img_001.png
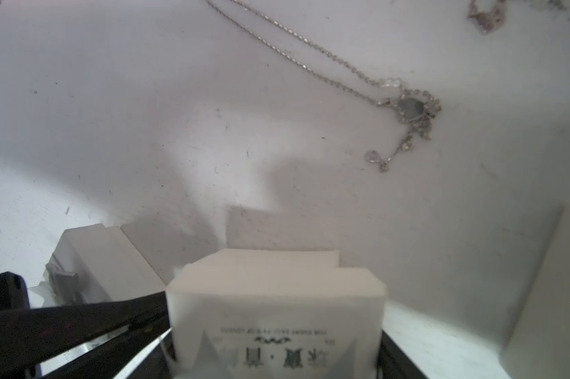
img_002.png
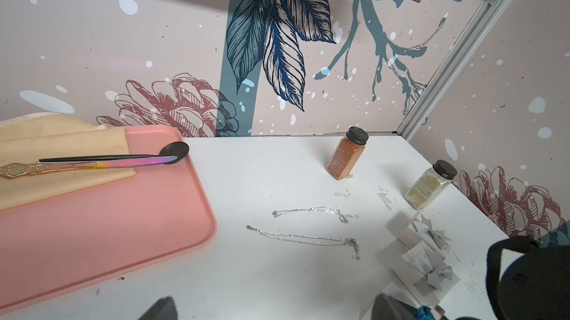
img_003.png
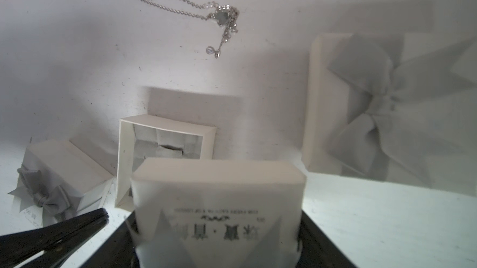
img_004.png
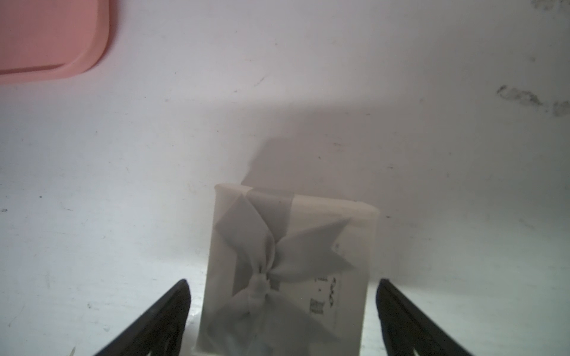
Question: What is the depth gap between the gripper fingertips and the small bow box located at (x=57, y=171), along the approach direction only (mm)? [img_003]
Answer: 57

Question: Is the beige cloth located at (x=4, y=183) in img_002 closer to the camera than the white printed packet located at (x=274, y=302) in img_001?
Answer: No

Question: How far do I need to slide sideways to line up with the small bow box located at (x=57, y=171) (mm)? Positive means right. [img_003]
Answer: -145

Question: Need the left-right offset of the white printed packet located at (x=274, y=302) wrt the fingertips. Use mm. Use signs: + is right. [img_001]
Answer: -1

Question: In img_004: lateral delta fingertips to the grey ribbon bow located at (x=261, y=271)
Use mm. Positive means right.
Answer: -9

